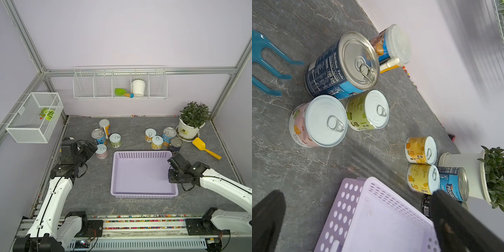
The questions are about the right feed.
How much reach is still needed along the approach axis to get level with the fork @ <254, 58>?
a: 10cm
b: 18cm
b
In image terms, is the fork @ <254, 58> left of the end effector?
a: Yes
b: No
a
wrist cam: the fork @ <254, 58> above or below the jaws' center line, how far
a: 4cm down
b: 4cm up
b
